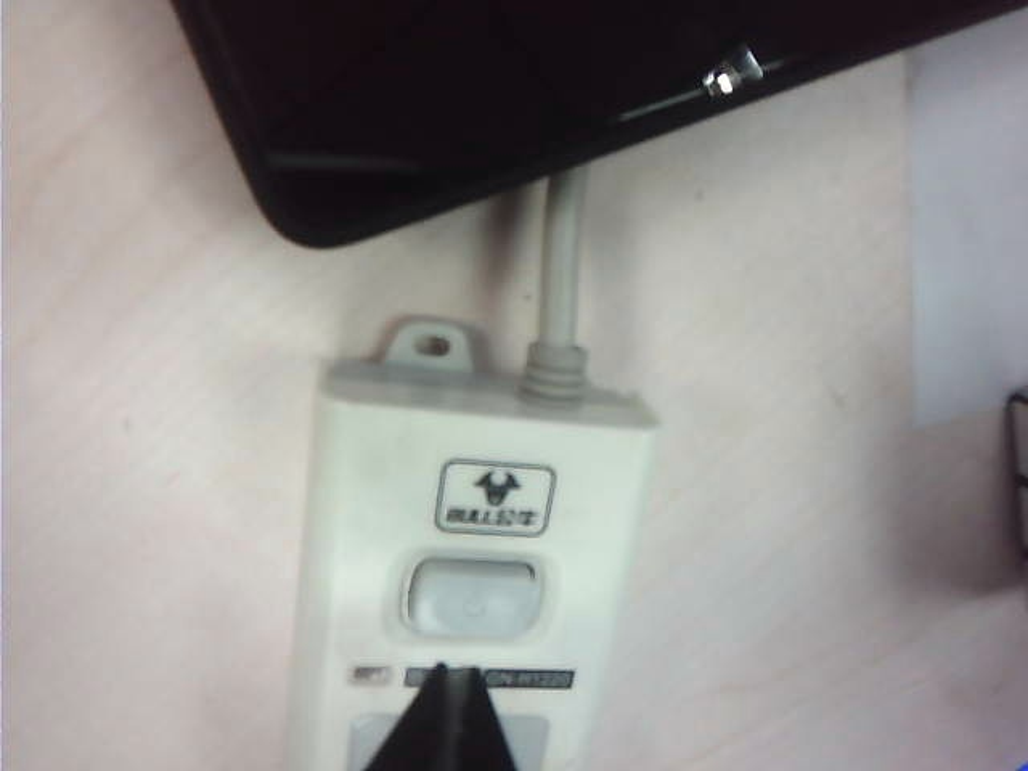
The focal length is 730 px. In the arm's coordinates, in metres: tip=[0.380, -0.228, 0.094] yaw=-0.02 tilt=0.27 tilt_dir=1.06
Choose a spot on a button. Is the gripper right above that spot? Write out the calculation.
Button: pixel (473, 591)
Where the gripper would land: (451, 575)
Error right in the picture ≈ 0.004 m
Error up in the picture ≈ -0.004 m
Picture right, in the arm's axes = (cos(yaw), sin(yaw)) = (cos(-0.02), sin(-0.02)) = (1.000, -0.020)
Picture up, in the arm's axes = (-sin(yaw), cos(yaw)) = (0.020, 1.000)
Move = error right × picture right + error up × picture up = 0.004 × (1.000, -0.020) + (-0.004) × (0.020, 1.000) = (0.004, -0.004) m
Goal = tip + move = (0.380, -0.228) + (0.004, -0.004) = (0.384, -0.232) m
Distance to move = √(0.004² + (-0.004)²) = 0.006 m
Lined up (within 0.02 m)? 0.006 < 0.02, so yes
